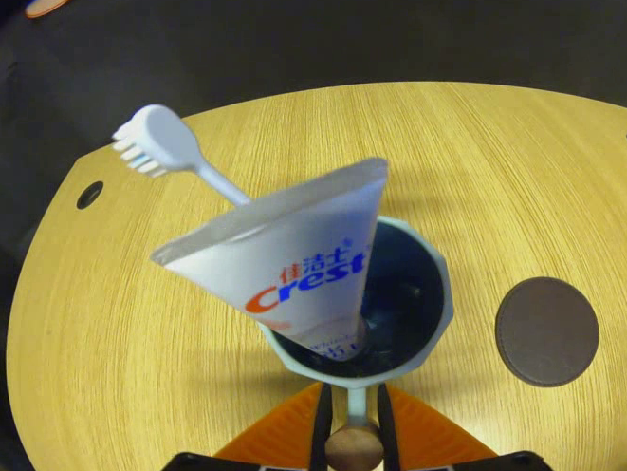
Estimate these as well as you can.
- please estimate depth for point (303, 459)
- about 7.6cm
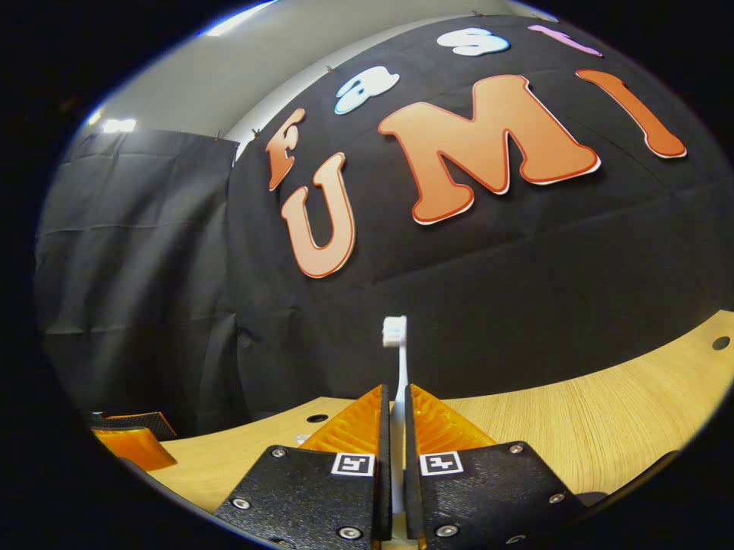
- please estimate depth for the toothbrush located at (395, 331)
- about 16.3cm
